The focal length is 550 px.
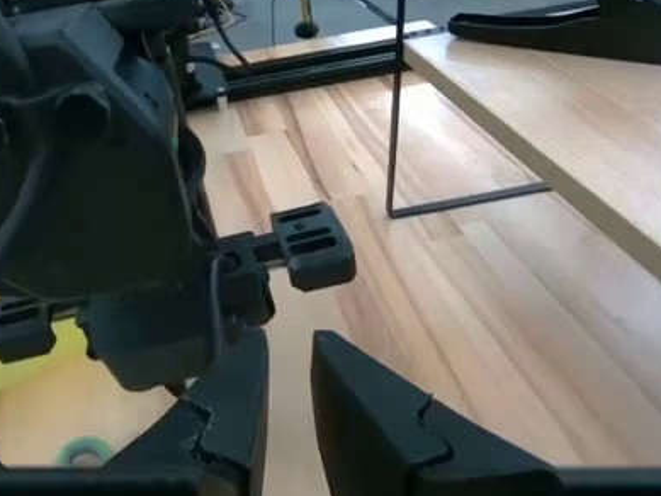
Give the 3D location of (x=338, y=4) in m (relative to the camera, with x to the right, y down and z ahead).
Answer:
(0.038, -1.361, 3.130)

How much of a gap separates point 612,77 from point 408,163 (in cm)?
24.1

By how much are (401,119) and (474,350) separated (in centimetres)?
32.9

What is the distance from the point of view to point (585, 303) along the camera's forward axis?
0.392 metres

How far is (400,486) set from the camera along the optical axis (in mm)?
65

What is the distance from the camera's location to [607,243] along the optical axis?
441 mm

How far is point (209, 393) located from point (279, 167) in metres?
0.484

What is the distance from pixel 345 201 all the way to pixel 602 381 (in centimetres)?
24.1

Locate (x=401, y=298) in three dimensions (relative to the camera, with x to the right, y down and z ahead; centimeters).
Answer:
(4.8, 3.5, 39.9)

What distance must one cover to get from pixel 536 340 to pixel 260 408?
1.062 feet

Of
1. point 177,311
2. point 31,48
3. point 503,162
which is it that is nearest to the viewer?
point 31,48

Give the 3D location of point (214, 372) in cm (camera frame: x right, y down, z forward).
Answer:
(-1.8, 1.9, 8.3)

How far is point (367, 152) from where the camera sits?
1.852 ft

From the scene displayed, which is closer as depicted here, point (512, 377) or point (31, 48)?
point (31, 48)

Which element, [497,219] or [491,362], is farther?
[497,219]

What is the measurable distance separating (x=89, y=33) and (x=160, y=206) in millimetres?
49

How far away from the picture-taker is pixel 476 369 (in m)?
0.348

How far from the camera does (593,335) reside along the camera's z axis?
0.369 metres

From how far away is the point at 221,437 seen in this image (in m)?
0.063

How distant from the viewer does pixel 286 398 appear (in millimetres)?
330

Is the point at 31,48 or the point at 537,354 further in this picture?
the point at 537,354

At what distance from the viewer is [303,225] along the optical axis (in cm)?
25.5

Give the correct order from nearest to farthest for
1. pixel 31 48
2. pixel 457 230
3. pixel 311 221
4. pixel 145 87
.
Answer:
pixel 31 48 → pixel 145 87 → pixel 311 221 → pixel 457 230
